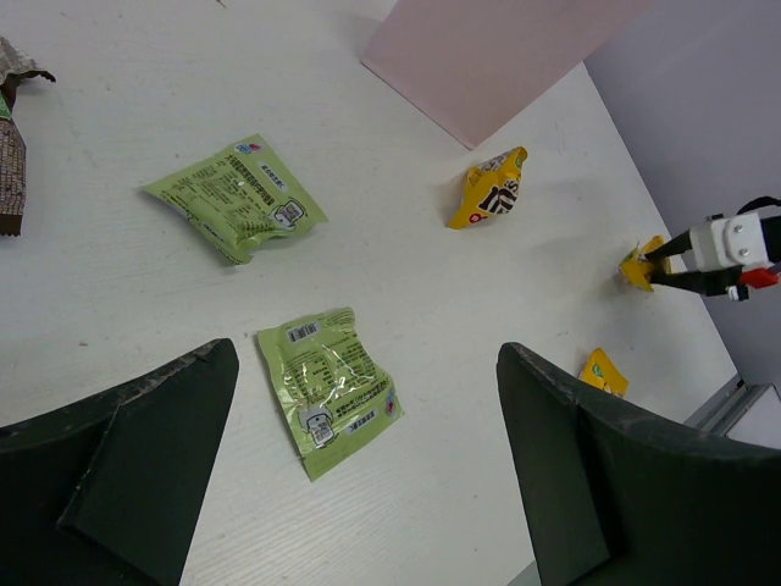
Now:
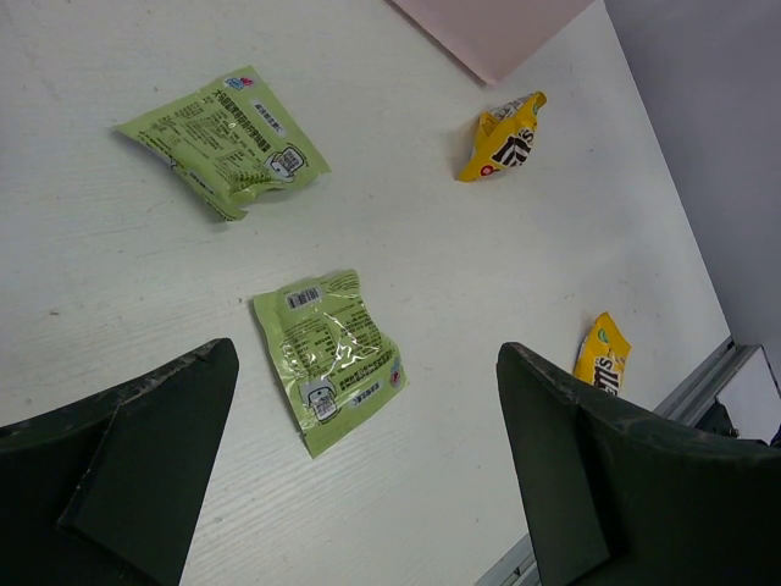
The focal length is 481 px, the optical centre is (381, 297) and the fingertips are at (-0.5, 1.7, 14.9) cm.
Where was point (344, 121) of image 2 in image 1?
[341, 178]
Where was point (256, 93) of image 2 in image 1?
[263, 156]
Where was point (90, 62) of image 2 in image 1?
[123, 136]
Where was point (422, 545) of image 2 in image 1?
[421, 571]
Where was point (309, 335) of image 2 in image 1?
[308, 365]
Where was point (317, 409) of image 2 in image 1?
[315, 435]
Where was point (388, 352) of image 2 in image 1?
[382, 382]
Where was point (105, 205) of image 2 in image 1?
[130, 253]
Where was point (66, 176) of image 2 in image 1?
[99, 229]
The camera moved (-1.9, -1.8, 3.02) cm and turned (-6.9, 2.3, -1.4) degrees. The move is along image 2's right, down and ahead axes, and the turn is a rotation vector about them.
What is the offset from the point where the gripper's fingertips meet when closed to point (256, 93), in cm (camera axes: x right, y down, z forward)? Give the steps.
Match in image 1: (263, 156)
Lens distortion: small
With the camera's turn undone = (263, 156) rotated by (6.9, -2.3, 1.4) degrees = (241, 85)
Parallax in x = 241 − 256 = -15 px
Pixels from centre = 241 − 381 = -140 px
Depth = (focal length × move right − pixels from centre × move ahead) / parallax = (481 × (-1.9) − (-140) × 3.02) / (-15) = (-913.9 − (-422.8)) / (-15) = -491.1 / (-15) = 32.7 cm
Right of the camera = (x − centre x) × depth / focal length = (256 − 381) × 32.7 / 481 = -8.5 cm
Down from the camera = (y − centre y) × depth / focal length = (93 − 297) × 32.7 / 481 = -13.9 cm
Offset = (right, down, depth) − fingertips = (-8.5, -13.9, 32.7) − (-0.5, 1.7, 14.9) = (-8.0, -15.6, 17.8) cm
Would the fingertips close on that exact spot? no
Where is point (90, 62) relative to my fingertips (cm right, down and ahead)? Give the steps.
Match in image 1: (123, 136)
Lens distortion: small
With the camera's turn undone = (123, 136) rotated by (6.9, -2.3, 1.4) degrees = (88, 57)
Parallax in y = 57 − 62 = -5 px, too small to triangulate
Estimated depth ≈ 27.2 cm
Right of the camera ≈ -16.7 cm
Down from the camera ≈ -13.5 cm
Offset = (right, down, depth) − fingertips = (-16.7, -13.5, 27.2) − (-0.5, 1.7, 14.9) = (-16.2, -15.2, 12.3) cm
Would the fingertips close on that exact spot? no
